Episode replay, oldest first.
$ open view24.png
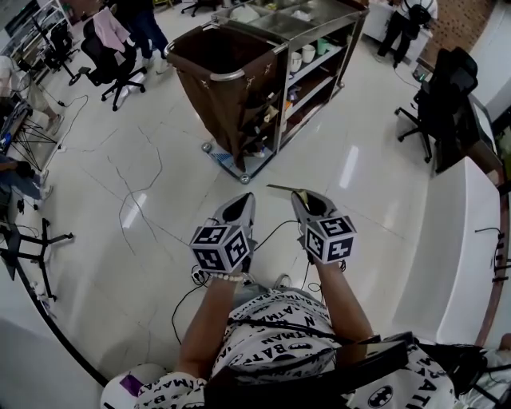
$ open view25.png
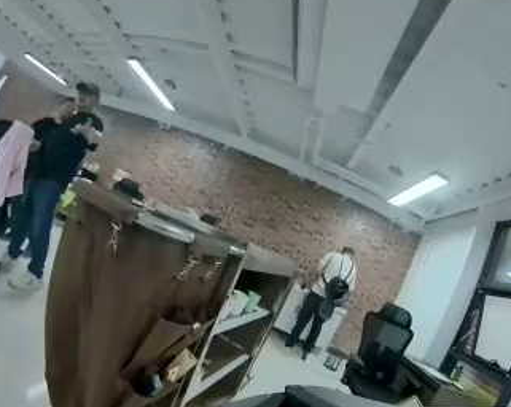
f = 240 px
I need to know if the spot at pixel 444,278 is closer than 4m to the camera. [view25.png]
yes
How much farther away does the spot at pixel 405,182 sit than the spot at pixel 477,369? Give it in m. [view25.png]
approximately 1.74m
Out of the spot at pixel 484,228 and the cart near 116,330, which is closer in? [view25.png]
the cart near 116,330
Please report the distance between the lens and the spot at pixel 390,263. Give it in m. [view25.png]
approximately 3.34m
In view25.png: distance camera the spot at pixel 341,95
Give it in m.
approximately 1.99m
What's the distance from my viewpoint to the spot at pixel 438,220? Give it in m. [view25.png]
approximately 3.17m
